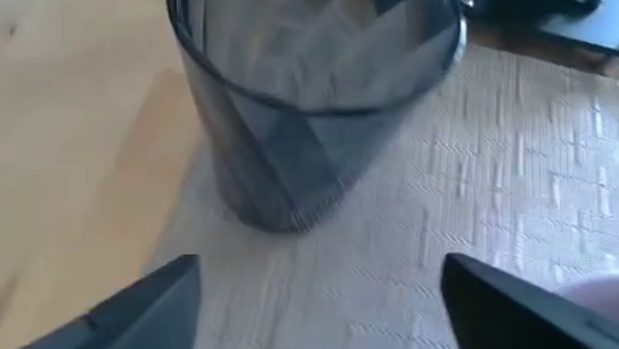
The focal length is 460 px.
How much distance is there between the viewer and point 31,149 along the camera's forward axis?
0.233m

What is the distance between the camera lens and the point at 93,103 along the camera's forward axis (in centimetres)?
25.3

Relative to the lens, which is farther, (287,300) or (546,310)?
(287,300)

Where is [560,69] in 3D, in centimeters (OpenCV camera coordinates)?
(16.7, -6.9, 31.8)

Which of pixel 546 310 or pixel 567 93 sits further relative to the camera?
pixel 567 93

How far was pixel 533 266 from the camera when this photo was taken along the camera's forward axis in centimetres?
24.1

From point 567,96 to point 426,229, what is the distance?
146mm

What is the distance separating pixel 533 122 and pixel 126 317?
0.284 meters

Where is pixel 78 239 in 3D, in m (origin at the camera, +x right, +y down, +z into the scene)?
(-0.112, 0.031, 0.212)

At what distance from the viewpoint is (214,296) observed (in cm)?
20.9

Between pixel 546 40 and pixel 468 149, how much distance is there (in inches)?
3.66

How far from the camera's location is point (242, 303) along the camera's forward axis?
0.209m

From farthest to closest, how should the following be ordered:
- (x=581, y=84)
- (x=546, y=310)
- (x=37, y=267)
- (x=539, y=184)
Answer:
(x=581, y=84) > (x=539, y=184) > (x=37, y=267) > (x=546, y=310)

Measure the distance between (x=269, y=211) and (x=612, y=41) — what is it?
0.249m

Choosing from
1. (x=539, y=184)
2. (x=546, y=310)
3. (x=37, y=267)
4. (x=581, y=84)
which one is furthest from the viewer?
(x=581, y=84)

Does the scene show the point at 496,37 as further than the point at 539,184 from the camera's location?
Yes

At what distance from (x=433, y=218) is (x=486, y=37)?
15.1cm

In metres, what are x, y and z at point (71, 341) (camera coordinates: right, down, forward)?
(-0.034, 0.024, 0.062)

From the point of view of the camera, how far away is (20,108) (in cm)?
24.5

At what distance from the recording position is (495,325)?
0.085m

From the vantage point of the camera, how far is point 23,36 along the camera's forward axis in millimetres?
270

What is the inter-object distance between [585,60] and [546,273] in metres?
0.168

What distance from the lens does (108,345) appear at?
0.201 feet
